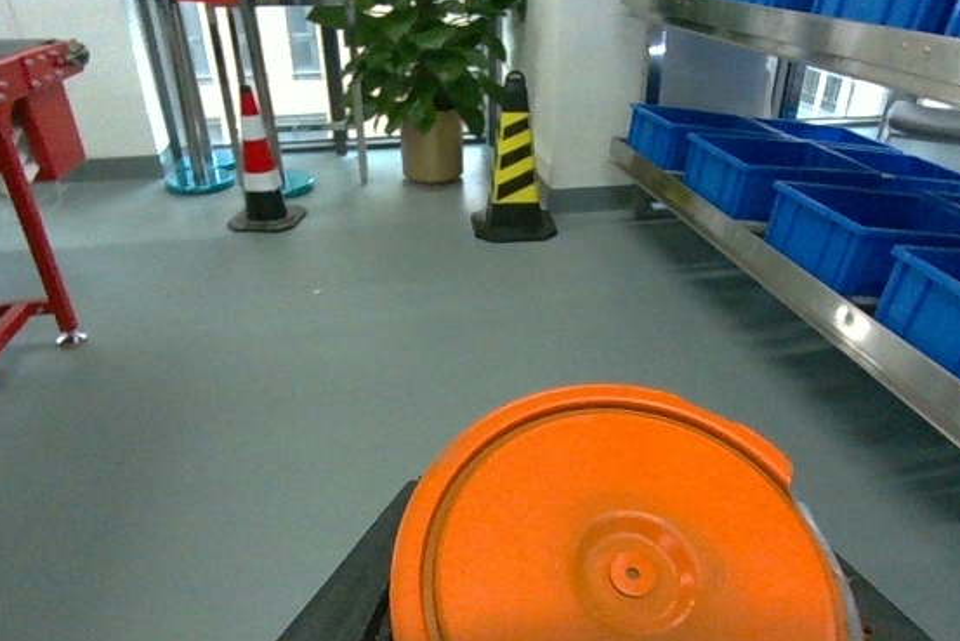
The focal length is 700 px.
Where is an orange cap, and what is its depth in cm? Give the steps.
Location: (615, 574)
Edges: (394, 562), (830, 562)
Size in the image = 830 - 394 = 436 px
True size ~ 4.1 cm
Distance = focal length * true size / size in the image = 700 * 4.1 / 436 = 6.6 cm
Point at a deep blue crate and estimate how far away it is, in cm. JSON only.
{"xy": [839, 231], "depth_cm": 162.3}
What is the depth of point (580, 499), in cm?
6.9
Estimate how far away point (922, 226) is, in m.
1.963
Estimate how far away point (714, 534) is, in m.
0.075
